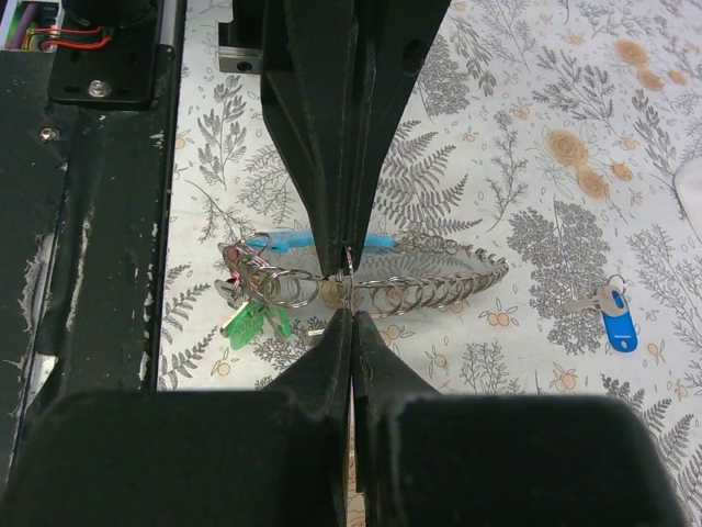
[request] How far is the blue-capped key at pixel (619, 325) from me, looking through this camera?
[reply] ~12.4 inches
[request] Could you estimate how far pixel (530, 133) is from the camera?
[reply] ~15.1 inches
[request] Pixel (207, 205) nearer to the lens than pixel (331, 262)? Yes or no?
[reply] No
